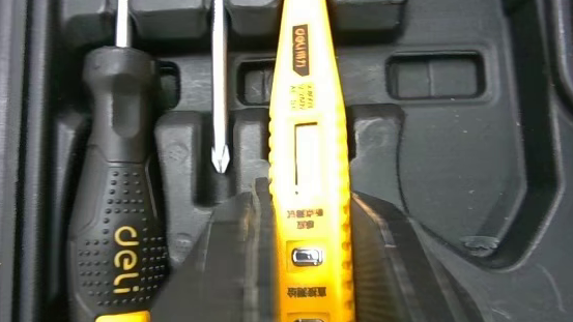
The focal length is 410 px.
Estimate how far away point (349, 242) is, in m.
0.093
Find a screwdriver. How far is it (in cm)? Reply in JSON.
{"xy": [310, 184], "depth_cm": 9.4}
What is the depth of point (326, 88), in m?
0.100
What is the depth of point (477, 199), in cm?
11.4
